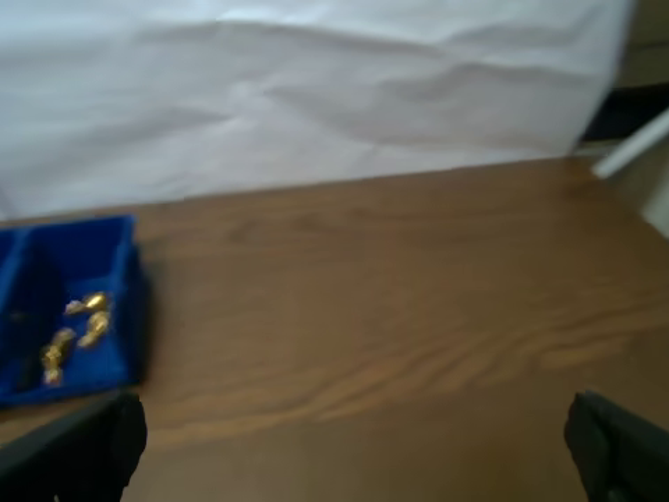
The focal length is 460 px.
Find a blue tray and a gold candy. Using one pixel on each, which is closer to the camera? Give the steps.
Blue tray: pixel (4, 276), depth ≈ 39.2 cm
Gold candy: pixel (91, 340), depth ≈ 43.6 cm
Depths: 39.2 < 43.6
Closer to the camera: blue tray
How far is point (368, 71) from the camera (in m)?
0.550
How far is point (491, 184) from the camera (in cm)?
67.3
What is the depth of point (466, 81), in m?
0.593
